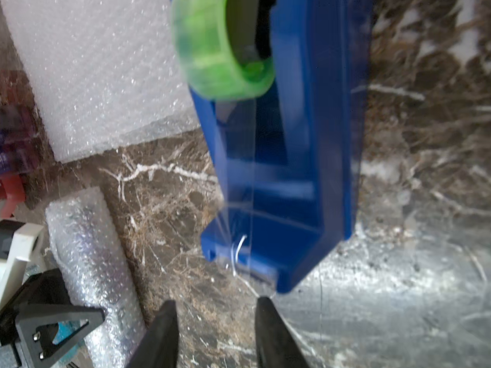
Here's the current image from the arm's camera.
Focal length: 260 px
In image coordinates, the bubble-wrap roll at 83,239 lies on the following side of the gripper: left.
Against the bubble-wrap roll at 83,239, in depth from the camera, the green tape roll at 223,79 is closer.
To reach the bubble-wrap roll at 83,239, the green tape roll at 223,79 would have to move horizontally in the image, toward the left.
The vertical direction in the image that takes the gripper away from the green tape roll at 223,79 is down.
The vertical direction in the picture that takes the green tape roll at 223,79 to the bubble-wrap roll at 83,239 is down.
